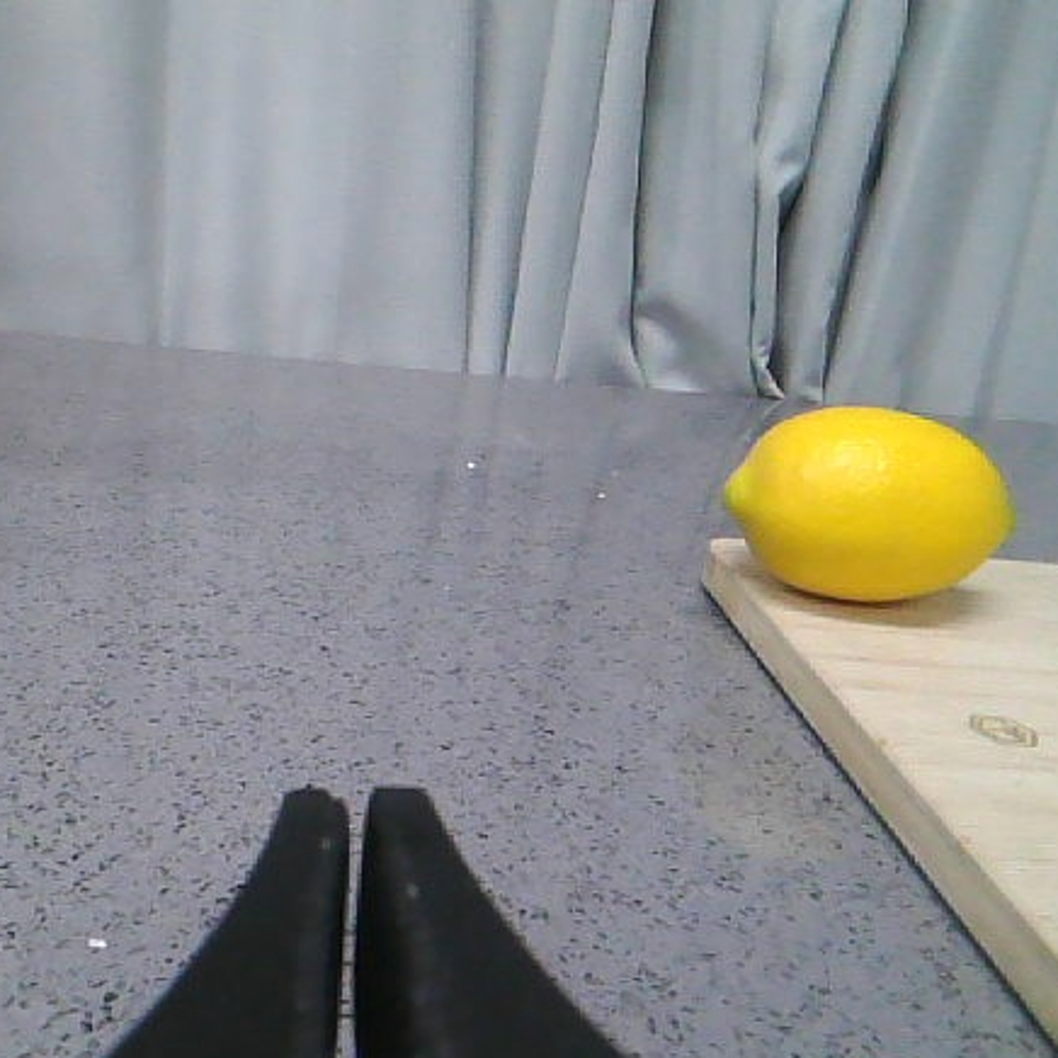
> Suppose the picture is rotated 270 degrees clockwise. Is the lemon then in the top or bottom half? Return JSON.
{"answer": "top"}
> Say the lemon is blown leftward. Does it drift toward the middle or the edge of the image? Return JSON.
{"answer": "the middle"}
